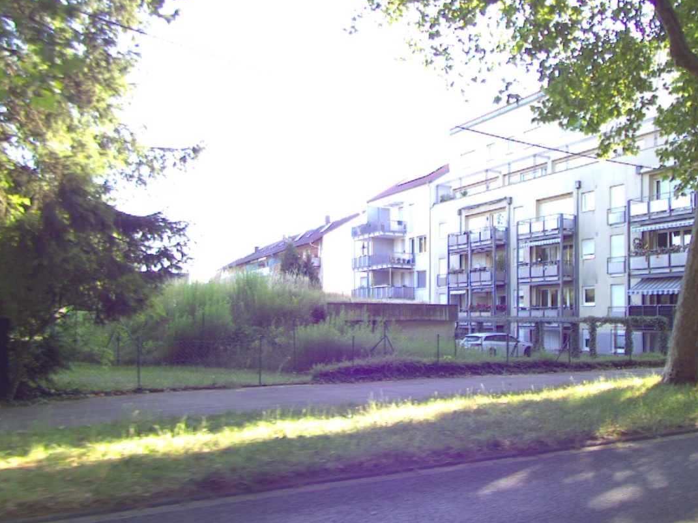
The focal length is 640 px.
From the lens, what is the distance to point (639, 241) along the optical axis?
3466cm

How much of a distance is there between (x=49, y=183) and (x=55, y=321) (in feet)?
9.75

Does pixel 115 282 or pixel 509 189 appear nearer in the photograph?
pixel 115 282

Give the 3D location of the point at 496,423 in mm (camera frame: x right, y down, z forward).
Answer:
(1781, 1867, 7574)

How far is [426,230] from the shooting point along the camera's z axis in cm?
5317

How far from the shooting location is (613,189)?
120ft

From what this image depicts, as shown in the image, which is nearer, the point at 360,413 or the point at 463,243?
the point at 360,413

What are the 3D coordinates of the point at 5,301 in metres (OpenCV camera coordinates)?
(-7.78, 0.88, 14.74)

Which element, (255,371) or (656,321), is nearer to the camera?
(255,371)

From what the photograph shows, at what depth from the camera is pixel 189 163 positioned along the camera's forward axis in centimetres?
1583

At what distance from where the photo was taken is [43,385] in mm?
12400

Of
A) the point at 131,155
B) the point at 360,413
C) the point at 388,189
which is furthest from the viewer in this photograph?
the point at 388,189

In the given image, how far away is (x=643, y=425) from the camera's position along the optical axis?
301 inches

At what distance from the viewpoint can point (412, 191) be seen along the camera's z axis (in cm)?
5543

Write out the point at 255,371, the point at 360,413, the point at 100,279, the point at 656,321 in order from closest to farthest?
the point at 360,413
the point at 100,279
the point at 255,371
the point at 656,321

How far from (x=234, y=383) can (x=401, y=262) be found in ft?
137

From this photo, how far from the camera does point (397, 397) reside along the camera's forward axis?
10724mm

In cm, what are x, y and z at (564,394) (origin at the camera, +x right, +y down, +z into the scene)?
(348, 207, 1018)

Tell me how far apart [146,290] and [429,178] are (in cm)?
4255

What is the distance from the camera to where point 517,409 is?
856 cm

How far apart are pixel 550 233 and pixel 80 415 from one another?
34.5m

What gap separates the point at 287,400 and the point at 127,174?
792 centimetres

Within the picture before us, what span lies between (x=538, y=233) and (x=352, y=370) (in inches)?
1082
